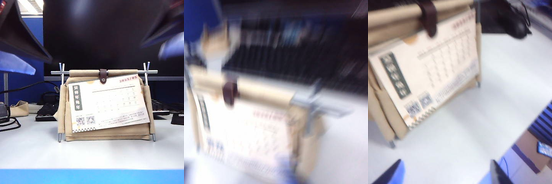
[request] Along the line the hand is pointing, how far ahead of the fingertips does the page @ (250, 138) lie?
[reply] 10.4 centimetres
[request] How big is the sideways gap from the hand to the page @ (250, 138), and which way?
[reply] 0.4 centimetres to the right
